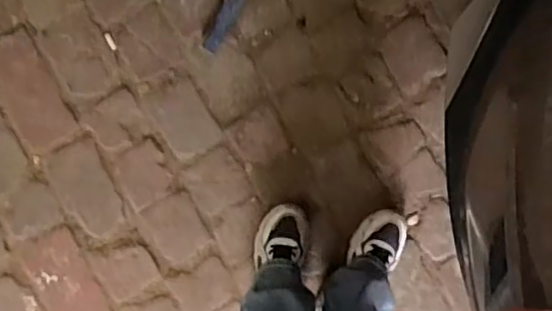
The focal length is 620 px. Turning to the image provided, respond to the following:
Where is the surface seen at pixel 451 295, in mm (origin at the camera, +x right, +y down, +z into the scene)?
(356, 283, 1244)

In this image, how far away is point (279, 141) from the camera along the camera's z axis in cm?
123.3

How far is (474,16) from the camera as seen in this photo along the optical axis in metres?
0.880

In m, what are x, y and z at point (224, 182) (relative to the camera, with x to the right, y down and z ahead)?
(-0.103, 0.054, 1.246)

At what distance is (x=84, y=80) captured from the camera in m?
1.228

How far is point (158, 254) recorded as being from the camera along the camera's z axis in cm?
126.2

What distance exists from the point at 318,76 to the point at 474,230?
0.516m

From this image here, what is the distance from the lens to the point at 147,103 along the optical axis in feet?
4.042

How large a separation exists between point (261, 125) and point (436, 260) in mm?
448

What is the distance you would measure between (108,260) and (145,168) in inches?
7.84

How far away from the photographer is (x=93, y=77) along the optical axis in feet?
4.026

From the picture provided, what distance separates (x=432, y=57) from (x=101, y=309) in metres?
0.830

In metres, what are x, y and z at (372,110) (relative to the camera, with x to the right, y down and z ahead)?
(0.194, -0.090, 1.234)

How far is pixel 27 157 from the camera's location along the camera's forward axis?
121.7 cm

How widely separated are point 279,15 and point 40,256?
26.26 inches

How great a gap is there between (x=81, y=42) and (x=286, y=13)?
40.2 centimetres

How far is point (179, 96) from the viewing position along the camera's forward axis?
123.4 cm

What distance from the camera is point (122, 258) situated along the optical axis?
125.8 cm
